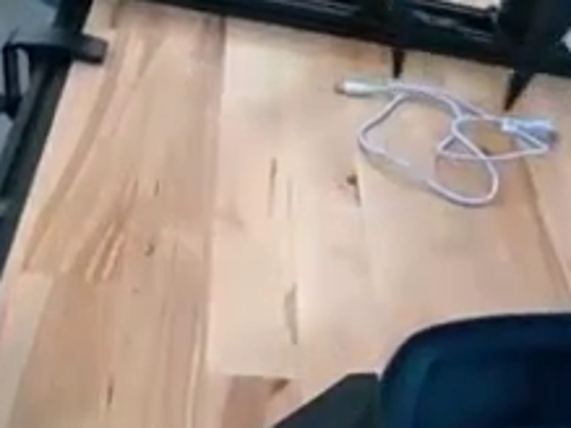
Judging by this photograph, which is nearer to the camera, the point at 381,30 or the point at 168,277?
the point at 168,277

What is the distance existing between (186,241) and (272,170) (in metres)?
0.09

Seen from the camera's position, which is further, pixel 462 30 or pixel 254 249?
pixel 462 30

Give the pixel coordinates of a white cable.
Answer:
(452, 152)

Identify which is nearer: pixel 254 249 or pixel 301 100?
pixel 254 249

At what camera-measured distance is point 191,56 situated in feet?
2.12

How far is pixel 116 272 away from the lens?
45.4 cm

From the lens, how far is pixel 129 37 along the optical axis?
650 millimetres

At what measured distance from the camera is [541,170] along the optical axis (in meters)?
0.61

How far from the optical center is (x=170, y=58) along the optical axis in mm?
637

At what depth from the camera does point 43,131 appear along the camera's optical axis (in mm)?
543

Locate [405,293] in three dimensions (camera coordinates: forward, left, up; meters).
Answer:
(0.477, -0.068, -0.045)

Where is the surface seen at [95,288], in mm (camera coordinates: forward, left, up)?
(444, 90, -37)

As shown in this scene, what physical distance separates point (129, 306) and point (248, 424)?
0.09 m

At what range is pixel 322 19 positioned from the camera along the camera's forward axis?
2.334ft

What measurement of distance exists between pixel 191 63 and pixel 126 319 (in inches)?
10.15

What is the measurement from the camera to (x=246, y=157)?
555 millimetres

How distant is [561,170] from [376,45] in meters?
0.19
